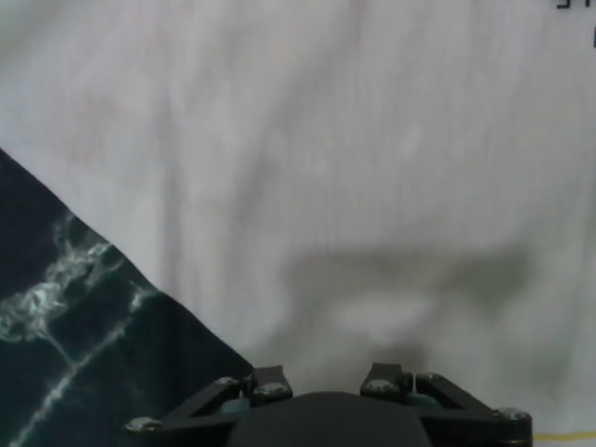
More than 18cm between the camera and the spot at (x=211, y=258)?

yes

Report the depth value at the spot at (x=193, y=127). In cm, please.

around 29.1cm

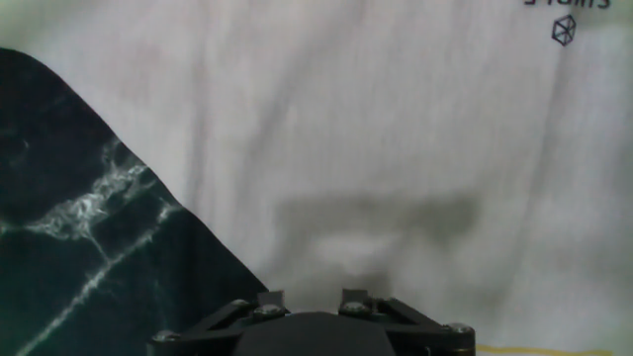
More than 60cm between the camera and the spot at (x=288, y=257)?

no

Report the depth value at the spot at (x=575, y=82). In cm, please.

around 28.5cm

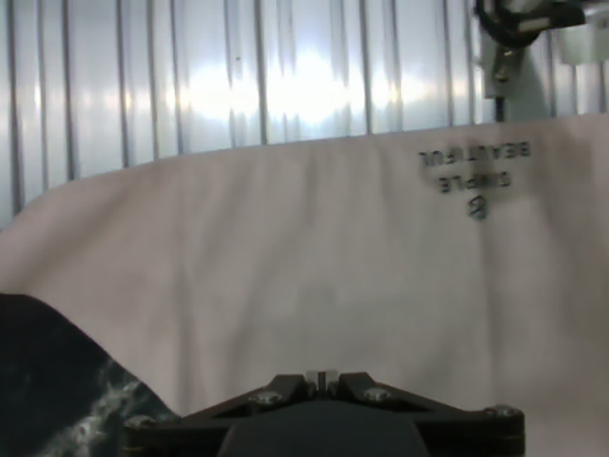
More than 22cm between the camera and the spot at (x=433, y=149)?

yes

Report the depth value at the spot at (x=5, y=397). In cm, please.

around 42.1cm

